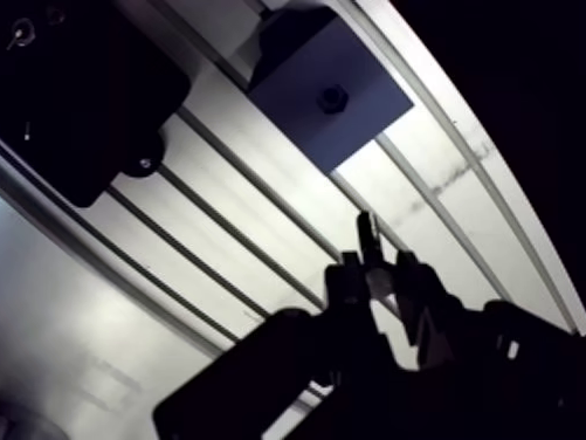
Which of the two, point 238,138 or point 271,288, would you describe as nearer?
point 238,138

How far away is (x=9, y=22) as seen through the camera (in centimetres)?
28.0

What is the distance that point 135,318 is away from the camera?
1.440 ft

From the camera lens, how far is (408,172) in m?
0.375

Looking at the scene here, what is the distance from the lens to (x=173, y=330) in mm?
448

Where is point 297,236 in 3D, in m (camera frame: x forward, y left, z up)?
(0.400, -0.004, -0.015)

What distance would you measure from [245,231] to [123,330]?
0.606 feet

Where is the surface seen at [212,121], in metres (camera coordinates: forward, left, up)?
(0.343, 0.063, 0.077)

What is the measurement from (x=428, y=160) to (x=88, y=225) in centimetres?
31.4

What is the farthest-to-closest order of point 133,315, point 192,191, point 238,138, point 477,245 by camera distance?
point 133,315 → point 477,245 → point 192,191 → point 238,138

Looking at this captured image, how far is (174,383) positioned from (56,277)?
0.188 m

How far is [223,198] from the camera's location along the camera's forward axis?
37.9cm

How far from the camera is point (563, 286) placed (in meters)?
0.440

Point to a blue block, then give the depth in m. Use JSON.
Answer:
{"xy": [372, 116], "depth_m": 0.270}

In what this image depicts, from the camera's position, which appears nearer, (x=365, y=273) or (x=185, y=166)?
(x=365, y=273)

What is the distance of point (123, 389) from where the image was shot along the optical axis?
50.3 cm

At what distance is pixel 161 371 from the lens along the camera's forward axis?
48.3 cm

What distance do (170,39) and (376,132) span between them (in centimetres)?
16.8
